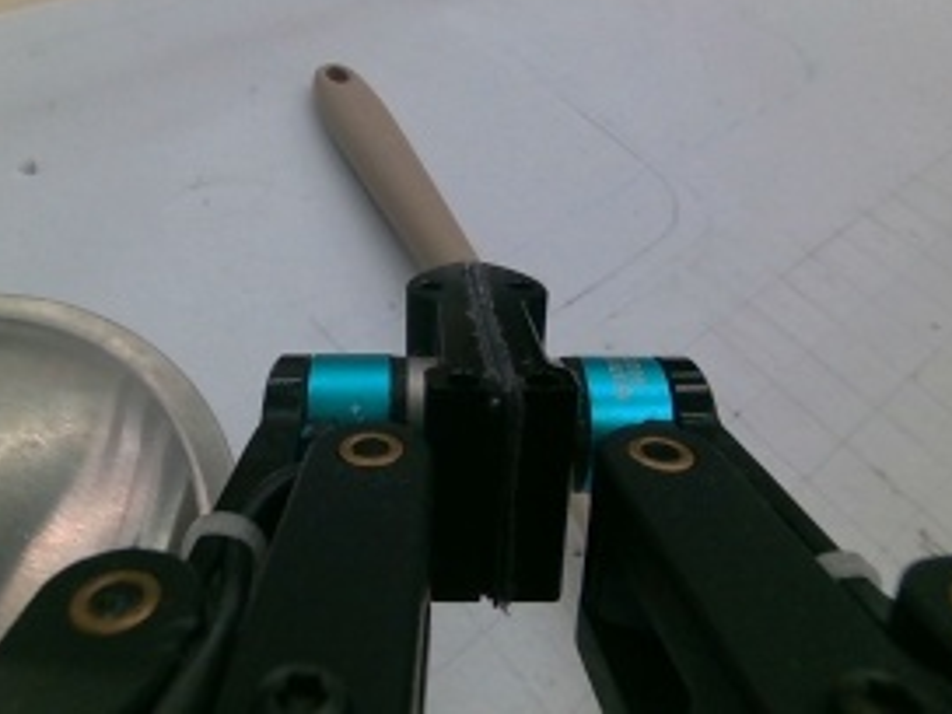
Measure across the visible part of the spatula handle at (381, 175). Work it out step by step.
Physical size ≈ 1.9 cm
Endpoints: (364, 187), (413, 154)
Size in the image = √((413 - 364)² + (187 - 154)²) = 59 px
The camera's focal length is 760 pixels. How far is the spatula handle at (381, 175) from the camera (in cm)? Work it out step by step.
Distance from the camera = focal length × physical size / size in the image = 760 × 1.9 / 59 = 24.5 cm
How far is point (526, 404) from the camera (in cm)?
7.5
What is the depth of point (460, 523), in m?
0.08
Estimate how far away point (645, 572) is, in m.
0.06
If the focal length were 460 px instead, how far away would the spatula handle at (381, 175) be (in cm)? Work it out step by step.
Distance from the camera = focal length × physical size / size in the image = 460 × 1.9 / 59 = 14.8 cm
